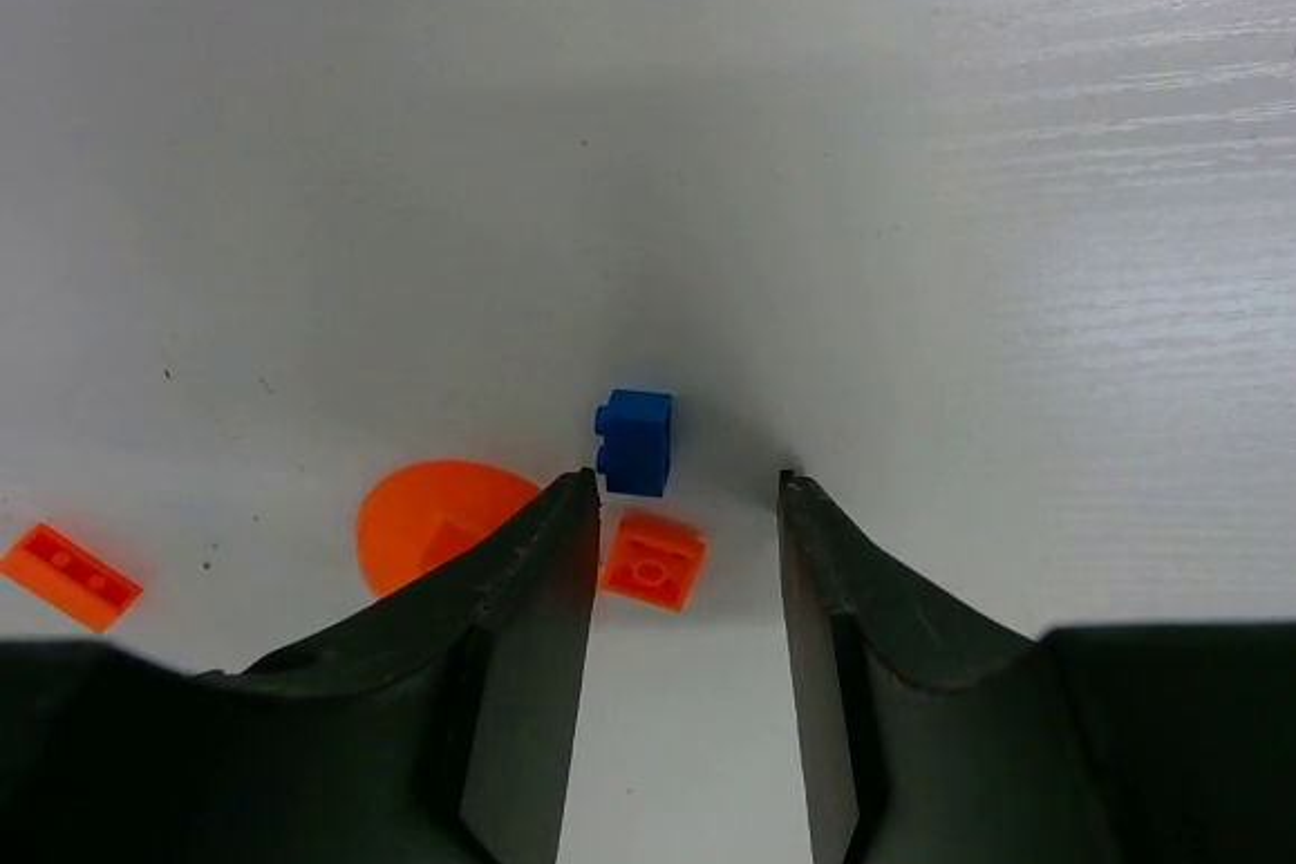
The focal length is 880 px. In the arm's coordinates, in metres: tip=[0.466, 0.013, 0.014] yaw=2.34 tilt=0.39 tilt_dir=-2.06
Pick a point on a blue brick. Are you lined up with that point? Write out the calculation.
Blue brick: pixel (636, 442)
Spot straight below the gripper: (687, 486)
Error right in the picture ≈ -0.007 m
Error up in the picture ≈ 0.013 m
Picture right, in the arm's axes = (cos(yaw), sin(yaw)) = (cos(2.34), sin(2.34)) = (-0.696, 0.718)
Picture up, in the arm's axes = (-sin(yaw), cos(yaw)) = (-0.718, -0.696)
Move = error right × picture right + error up × picture up = -0.007 × (-0.696, 0.718) + 0.013 × (-0.718, -0.696) = (-0.004, -0.014) m
New position = tip + move = (0.466, 0.013) + (-0.004, -0.014) = (0.462, -0.001) m
Distance to move = √((-0.004)² + (-0.014)²) = 0.015 m
Lined up (within 0.02 m)? 0.015 < 0.02, so yes
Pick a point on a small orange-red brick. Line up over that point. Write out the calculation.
Small orange-red brick: pixel (654, 562)
Spot straight below the gripper: (687, 486)
Error right in the picture ≈ -0.006 m
Error up in the picture ≈ -0.015 m
Picture right, in the arm's axes = (cos(yaw), sin(yaw)) = (cos(2.34), sin(2.34)) = (-0.696, 0.718)
Picture up, in the arm's axes = (-sin(yaw), cos(yaw)) = (-0.718, -0.696)
Move = error right × picture right + error up × picture up = -0.006 × (-0.696, 0.718) + (-0.015) × (-0.718, -0.696) = (0.015, 0.006) m
New position = tip + move = (0.466, 0.013) + (0.015, 0.006) = (0.481, 0.019) m
Distance to move = √(0.015² + 0.006²) = 0.016 m
Lined up to begin with (within 0.02 m)? 0.016 < 0.02, so yes
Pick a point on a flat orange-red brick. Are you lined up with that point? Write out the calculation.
Flat orange-red brick: pixel (68, 576)
Spot straight below the gripper: (687, 486)
Error right in the picture ≈ -0.126 m
Error up in the picture ≈ -0.030 m
Picture right, in the arm's axes = (cos(yaw), sin(yaw)) = (cos(2.34), sin(2.34)) = (-0.696, 0.718)
Picture up, in the arm's axes = (-sin(yaw), cos(yaw)) = (-0.718, -0.696)
Move = error right × picture right + error up × picture up = -0.126 × (-0.696, 0.718) + (-0.030) × (-0.718, -0.696) = (0.109, -0.070) m
New position = tip + move = (0.466, 0.013) + (0.109, -0.070) = (0.575, -0.057) m
Distance to move = √(0.109² + (-0.070)²) = 0.130 m
Lined up (within 0.02 m)? 0.130 ≥ 0.02, so no
